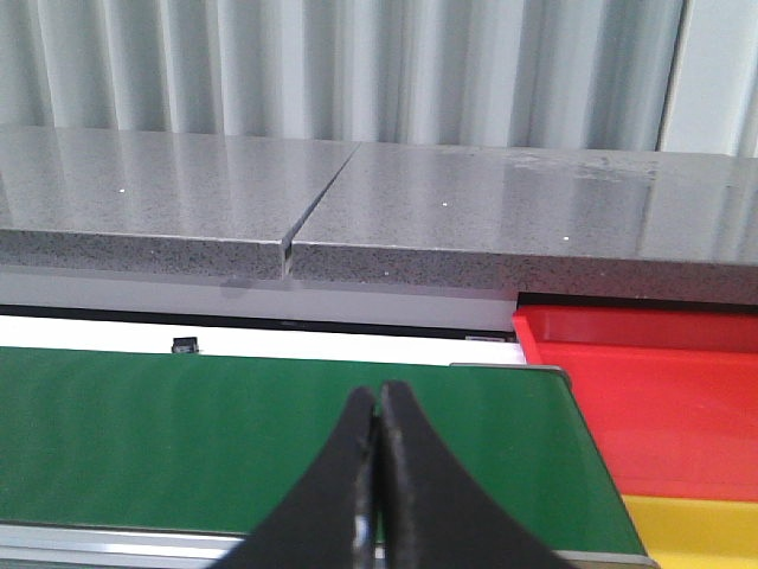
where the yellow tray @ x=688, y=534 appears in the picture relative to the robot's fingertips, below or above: below
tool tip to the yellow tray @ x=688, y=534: 0.30 meters
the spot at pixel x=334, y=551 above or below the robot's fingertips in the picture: below
